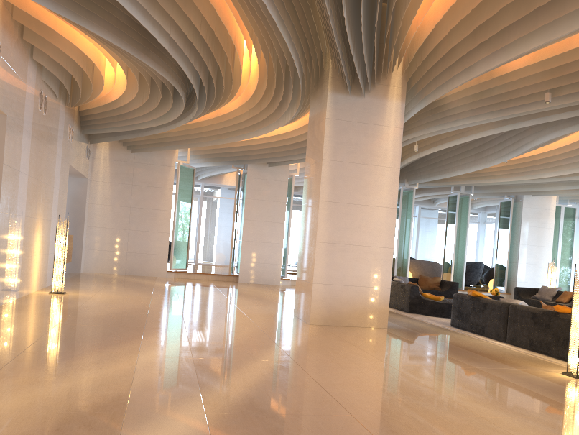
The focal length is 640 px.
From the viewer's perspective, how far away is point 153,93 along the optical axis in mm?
13130

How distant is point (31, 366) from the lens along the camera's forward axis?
17.3 feet

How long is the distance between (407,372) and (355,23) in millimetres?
4238

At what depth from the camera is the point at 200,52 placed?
897 centimetres

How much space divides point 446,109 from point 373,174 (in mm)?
2282

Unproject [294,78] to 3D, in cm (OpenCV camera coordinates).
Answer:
(11, -252, 1180)

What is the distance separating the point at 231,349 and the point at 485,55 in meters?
4.53

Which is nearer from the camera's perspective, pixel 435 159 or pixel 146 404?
pixel 146 404

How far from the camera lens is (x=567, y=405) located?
5.06m

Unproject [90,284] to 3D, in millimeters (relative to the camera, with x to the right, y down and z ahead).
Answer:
(-4352, 1473, 14214)

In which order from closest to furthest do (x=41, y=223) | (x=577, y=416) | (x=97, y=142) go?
(x=577, y=416)
(x=41, y=223)
(x=97, y=142)

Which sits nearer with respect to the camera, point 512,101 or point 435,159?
point 512,101

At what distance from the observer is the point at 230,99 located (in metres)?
12.7

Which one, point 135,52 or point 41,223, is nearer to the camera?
point 135,52

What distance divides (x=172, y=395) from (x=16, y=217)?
20.6 ft

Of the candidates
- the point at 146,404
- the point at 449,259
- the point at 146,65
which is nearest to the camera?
the point at 146,404

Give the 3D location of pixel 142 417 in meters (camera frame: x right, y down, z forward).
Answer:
(-0.91, 1.24, 3.97)

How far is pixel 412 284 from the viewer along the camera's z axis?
12.9 meters

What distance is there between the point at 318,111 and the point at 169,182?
961cm

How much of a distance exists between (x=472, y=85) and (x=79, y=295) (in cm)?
764

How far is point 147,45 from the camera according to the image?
29.2 feet

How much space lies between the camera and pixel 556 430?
425cm

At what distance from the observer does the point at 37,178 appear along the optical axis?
11.2 metres
